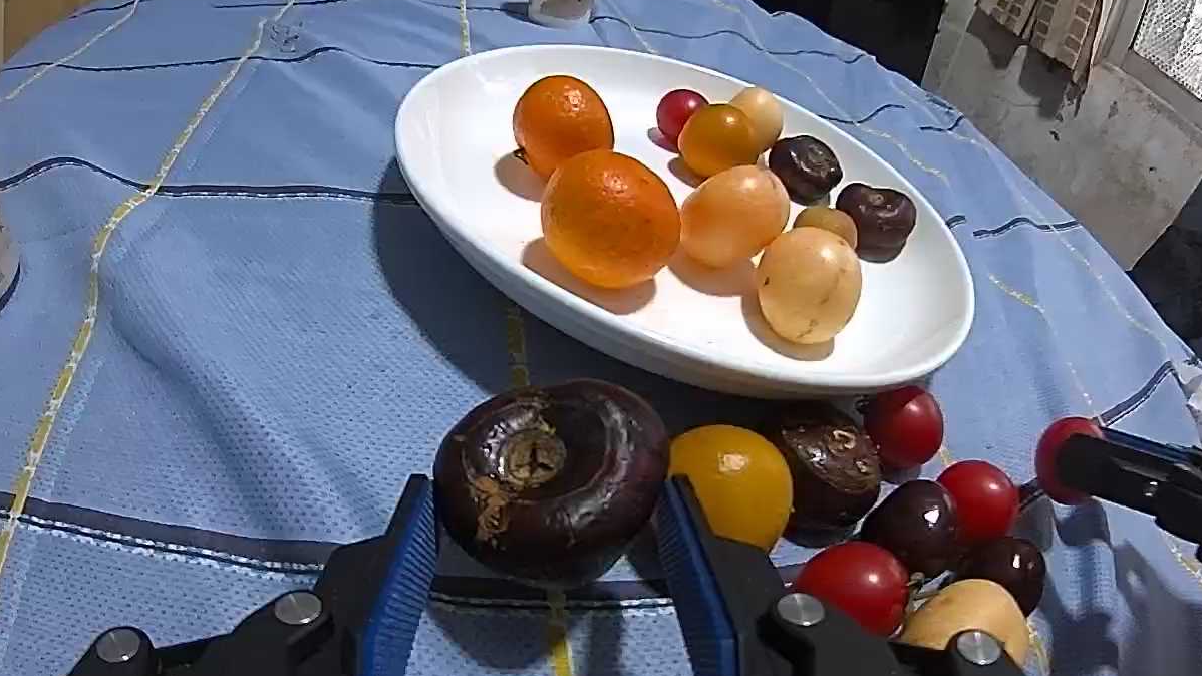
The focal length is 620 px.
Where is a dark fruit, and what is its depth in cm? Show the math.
Location: (547, 477)
Endpoints: (447, 434), (650, 515)
Apparent size = sqrt((650 - 447)^2 + (515 - 434)^2) = 219 px
Physical size: about 4.2 cm
Depth = focal length * physical size / apparent size = 620 * 4.2 / 219 = 11.9 cm
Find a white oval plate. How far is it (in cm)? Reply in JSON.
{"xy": [692, 324], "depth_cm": 20.7}
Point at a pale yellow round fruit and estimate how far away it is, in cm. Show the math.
Location: (736, 211)
Endpoints: (704, 181), (760, 250)
Apparent size = sqrt((760 - 704)^2 + (250 - 181)^2) = 89 px
Physical size: about 3.1 cm
Depth = focal length * physical size / apparent size = 620 * 3.1 / 89 = 21.6 cm
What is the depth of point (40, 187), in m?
0.206
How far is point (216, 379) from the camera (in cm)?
15.7
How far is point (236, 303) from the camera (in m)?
0.186
